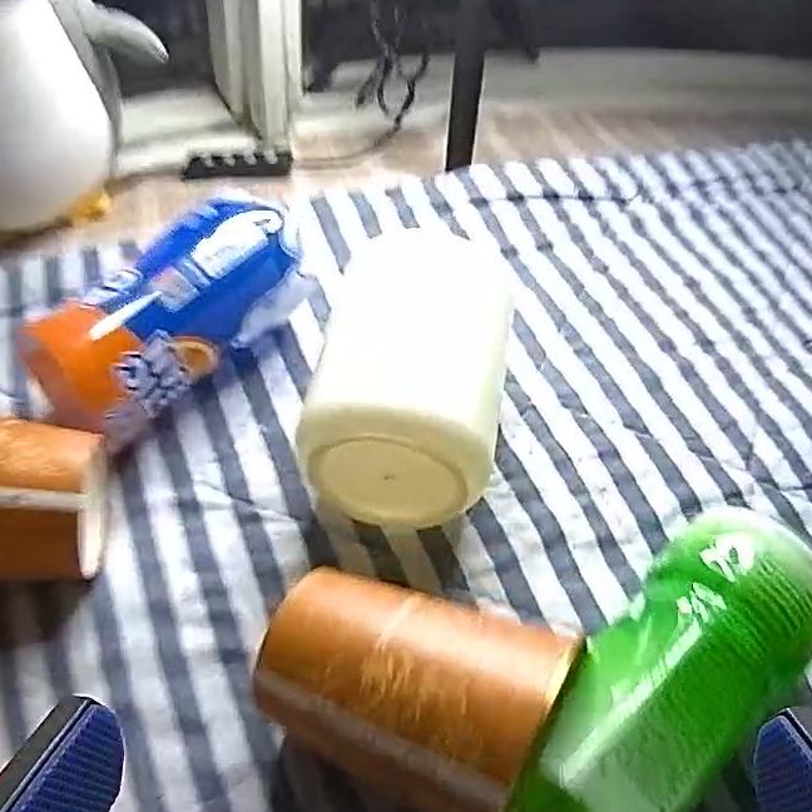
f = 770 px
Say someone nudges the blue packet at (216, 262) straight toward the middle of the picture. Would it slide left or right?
Right.
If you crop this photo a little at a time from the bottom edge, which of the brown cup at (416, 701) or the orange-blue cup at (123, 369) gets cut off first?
The brown cup.
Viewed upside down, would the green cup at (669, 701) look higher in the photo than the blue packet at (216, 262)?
Yes.
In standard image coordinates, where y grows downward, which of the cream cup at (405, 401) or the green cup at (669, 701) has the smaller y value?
The cream cup.
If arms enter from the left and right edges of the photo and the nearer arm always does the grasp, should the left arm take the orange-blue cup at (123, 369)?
Yes.
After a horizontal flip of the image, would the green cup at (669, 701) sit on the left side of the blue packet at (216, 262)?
Yes.
